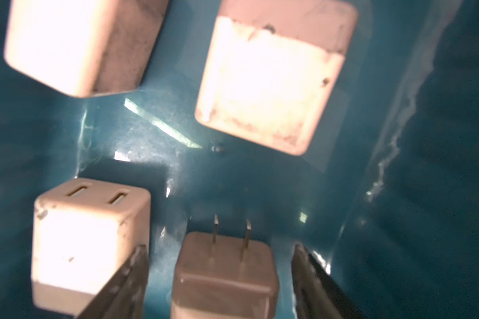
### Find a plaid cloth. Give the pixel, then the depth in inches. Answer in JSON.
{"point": null, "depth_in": null}

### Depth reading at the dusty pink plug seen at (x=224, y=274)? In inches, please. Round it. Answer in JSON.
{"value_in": 3}

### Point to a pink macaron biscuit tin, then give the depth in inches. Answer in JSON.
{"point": null, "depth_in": null}

